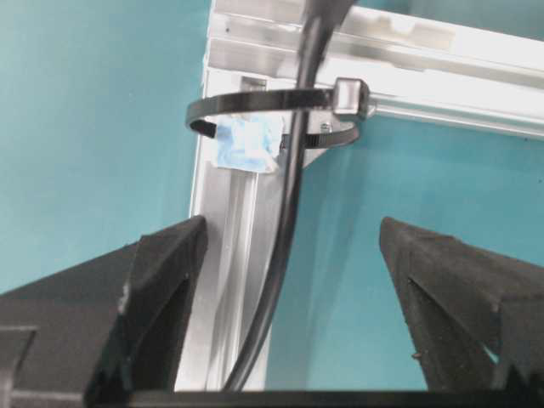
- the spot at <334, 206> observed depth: 215 millimeters.
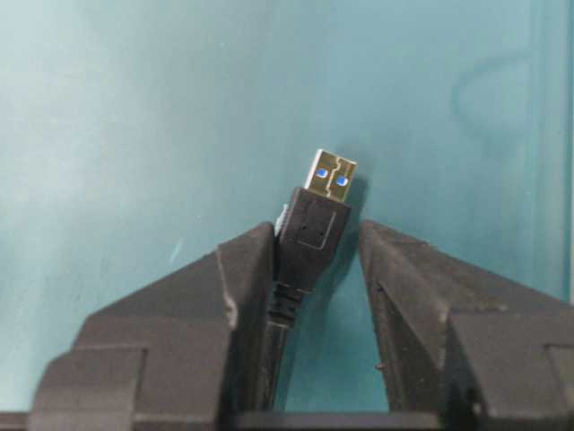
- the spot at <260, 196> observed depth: 152 millimeters.
